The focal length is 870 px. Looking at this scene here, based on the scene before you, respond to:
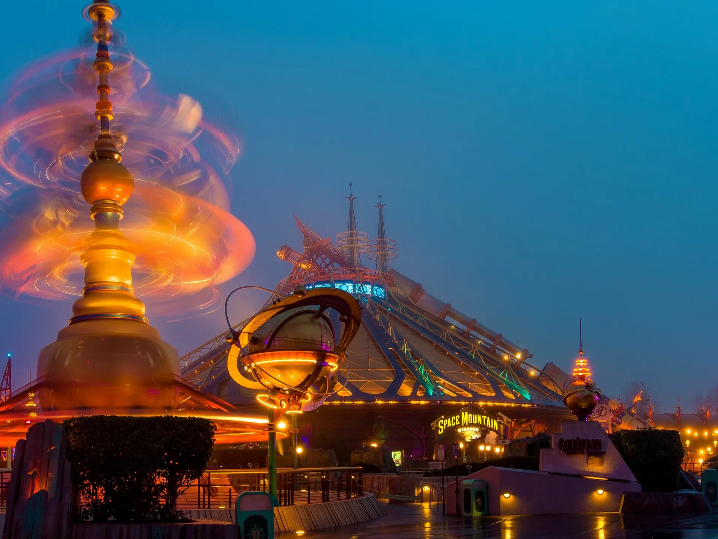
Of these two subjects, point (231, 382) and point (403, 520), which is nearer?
point (403, 520)

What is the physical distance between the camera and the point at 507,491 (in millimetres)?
28023

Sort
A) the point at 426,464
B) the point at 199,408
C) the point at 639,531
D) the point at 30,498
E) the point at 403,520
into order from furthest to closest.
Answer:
the point at 426,464 > the point at 199,408 > the point at 403,520 > the point at 639,531 > the point at 30,498

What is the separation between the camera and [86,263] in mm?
35295

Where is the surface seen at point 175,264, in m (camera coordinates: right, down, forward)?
(-8.18, -0.17, 39.08)

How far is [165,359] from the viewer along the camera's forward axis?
3479 cm

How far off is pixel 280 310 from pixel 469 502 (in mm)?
8514

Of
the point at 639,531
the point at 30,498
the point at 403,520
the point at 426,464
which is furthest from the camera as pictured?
the point at 426,464

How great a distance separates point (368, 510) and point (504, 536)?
653cm

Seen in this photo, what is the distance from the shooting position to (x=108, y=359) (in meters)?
33.4

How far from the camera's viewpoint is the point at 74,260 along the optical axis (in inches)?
1518

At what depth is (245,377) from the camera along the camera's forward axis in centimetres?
2977

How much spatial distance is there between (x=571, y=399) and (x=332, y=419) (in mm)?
36405

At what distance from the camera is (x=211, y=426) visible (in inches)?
630

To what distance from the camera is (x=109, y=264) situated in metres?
34.9

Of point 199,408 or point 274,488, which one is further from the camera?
point 199,408

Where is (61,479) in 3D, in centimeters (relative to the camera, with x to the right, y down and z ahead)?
(-505, 357, 1474)

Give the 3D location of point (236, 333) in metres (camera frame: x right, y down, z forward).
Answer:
(-4.02, 2.12, 28.45)

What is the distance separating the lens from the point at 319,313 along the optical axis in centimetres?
2693

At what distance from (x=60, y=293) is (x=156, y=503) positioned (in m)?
27.3

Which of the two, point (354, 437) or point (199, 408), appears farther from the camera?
point (354, 437)

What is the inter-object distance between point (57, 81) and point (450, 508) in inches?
947

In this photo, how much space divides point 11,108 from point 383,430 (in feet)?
129
